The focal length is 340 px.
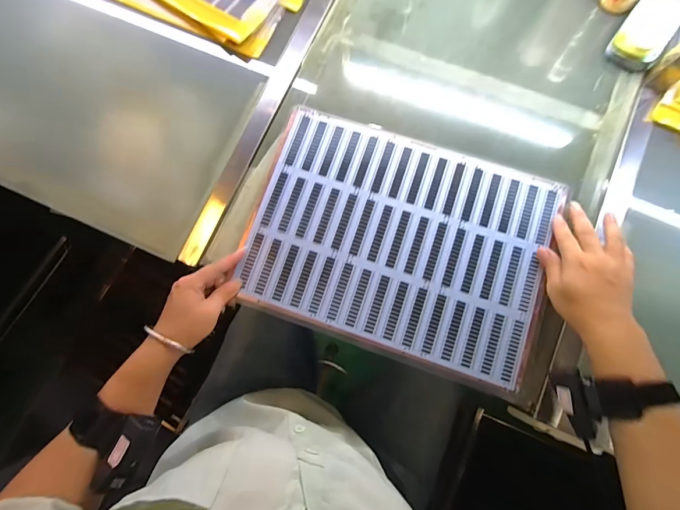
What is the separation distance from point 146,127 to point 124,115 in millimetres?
40

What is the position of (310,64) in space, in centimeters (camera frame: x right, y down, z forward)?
(-4.6, -29.2, 51.4)

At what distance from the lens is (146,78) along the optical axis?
532 mm

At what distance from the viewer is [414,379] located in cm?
56.5

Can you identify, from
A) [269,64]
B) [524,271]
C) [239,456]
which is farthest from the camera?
[269,64]

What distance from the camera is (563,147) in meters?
0.477

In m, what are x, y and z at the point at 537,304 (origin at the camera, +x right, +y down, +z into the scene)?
(0.259, 0.065, 0.441)

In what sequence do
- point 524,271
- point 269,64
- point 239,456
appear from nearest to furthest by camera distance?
point 239,456, point 524,271, point 269,64

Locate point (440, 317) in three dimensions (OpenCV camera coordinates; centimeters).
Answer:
(13.2, 8.1, 44.1)

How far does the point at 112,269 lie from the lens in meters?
0.913

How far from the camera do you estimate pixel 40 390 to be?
0.957 meters

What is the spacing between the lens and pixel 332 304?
446mm

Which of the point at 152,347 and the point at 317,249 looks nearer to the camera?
the point at 152,347

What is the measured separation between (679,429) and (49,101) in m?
0.881

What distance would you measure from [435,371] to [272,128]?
1.328 feet

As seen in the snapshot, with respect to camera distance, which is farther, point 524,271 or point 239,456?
point 524,271

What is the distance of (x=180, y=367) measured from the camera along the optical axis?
812mm

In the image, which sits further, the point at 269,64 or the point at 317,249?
the point at 269,64

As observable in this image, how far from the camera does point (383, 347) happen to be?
433mm

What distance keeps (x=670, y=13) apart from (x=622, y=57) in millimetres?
90

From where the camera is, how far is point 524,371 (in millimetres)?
427

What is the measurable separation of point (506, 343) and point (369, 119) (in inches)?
14.41

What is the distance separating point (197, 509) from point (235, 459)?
0.166ft
